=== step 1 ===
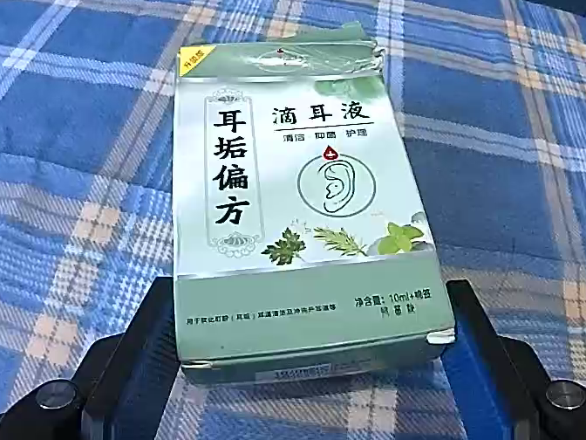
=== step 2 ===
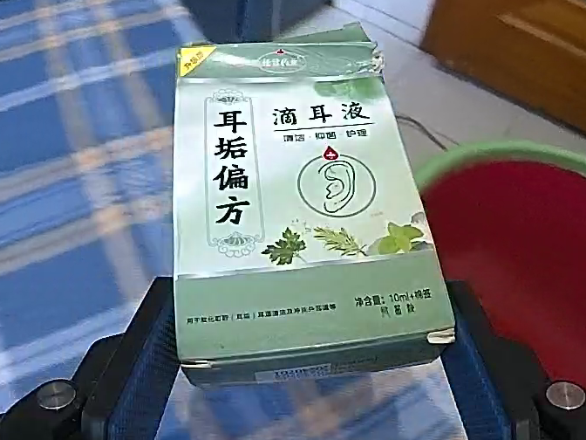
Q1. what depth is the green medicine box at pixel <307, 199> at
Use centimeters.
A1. approx. 11.8 cm

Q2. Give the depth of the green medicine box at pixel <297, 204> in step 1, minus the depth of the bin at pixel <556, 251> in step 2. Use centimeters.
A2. -26.7 cm

